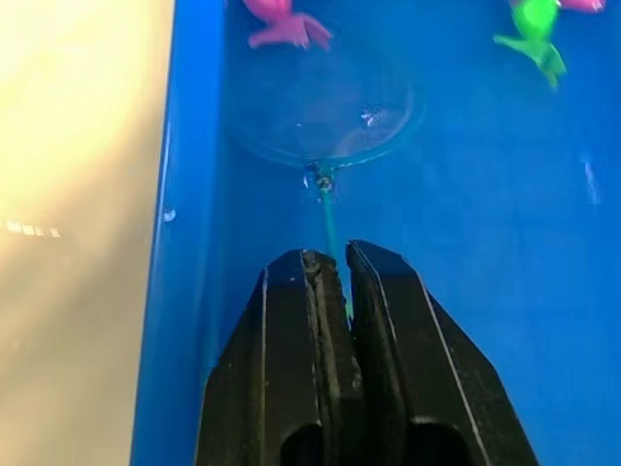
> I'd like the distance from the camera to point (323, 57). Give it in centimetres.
17.9 cm.
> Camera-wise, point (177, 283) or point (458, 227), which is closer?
Point (177, 283).
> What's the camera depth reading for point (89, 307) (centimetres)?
16.3 cm.
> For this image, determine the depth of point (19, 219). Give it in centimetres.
16.9 cm.
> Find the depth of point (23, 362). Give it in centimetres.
15.5 cm.
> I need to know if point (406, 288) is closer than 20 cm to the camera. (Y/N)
Y.
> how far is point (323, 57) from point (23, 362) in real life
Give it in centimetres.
14.3 cm.
